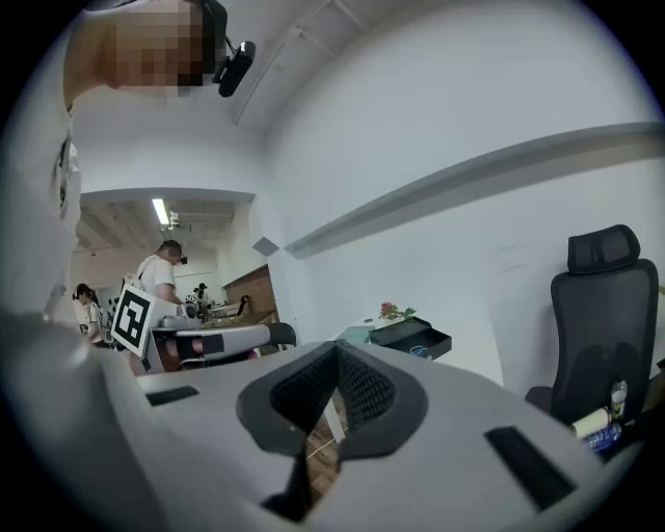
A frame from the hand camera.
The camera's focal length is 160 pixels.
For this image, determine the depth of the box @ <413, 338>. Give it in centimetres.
56.2 cm, roughly.
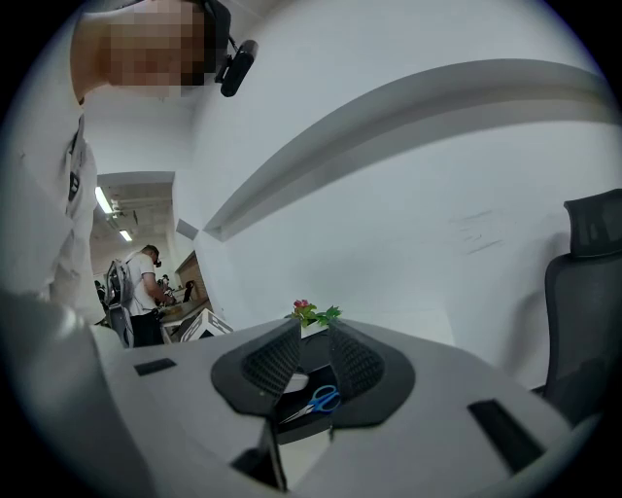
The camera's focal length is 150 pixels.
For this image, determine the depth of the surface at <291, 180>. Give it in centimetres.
66.5 cm, roughly.
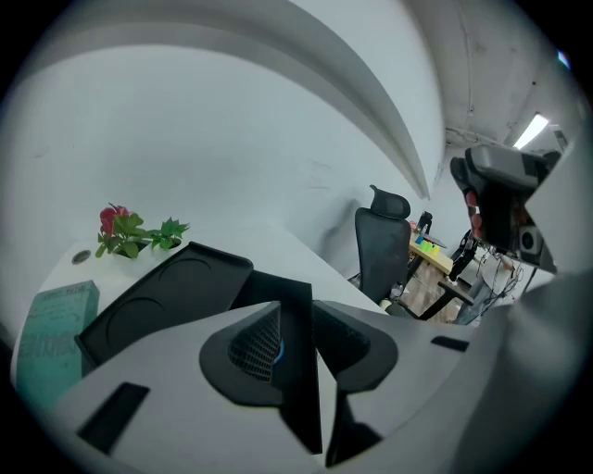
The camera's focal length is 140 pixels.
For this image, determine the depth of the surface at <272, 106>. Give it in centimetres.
35.4 cm, roughly.
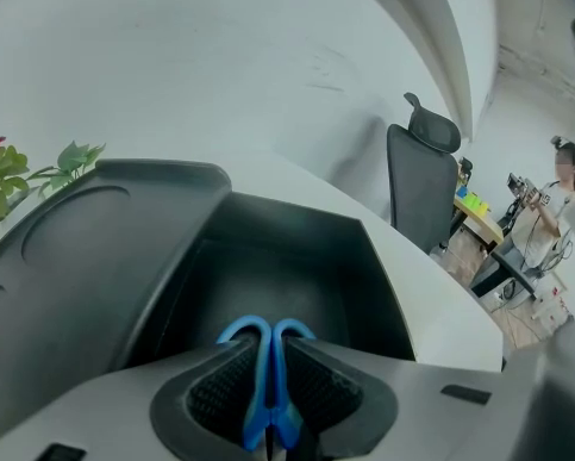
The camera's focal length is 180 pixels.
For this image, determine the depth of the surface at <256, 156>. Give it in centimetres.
42.4 cm, roughly.
